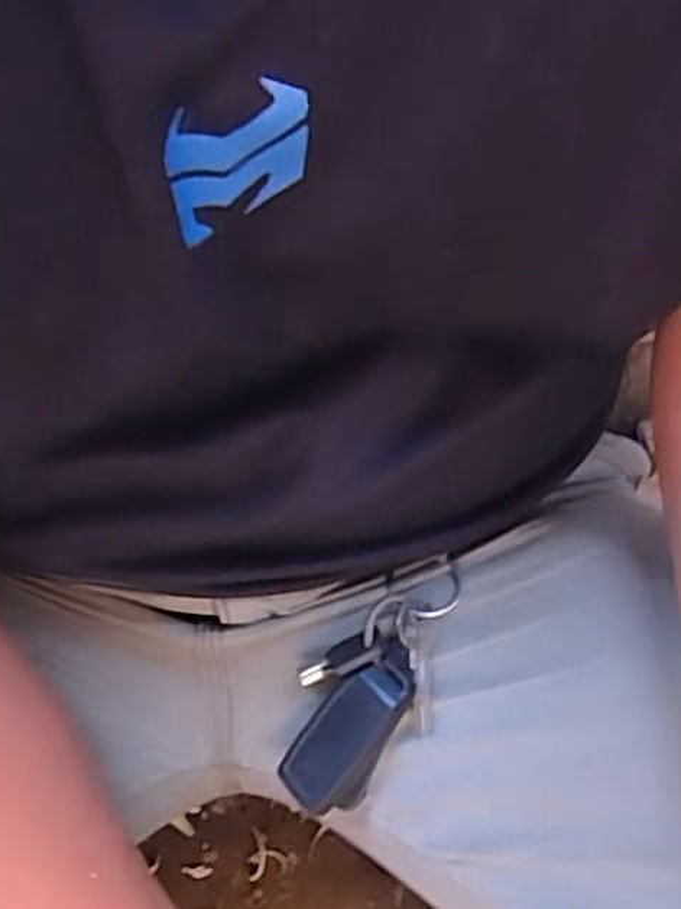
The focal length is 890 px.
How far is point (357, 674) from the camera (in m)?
0.35
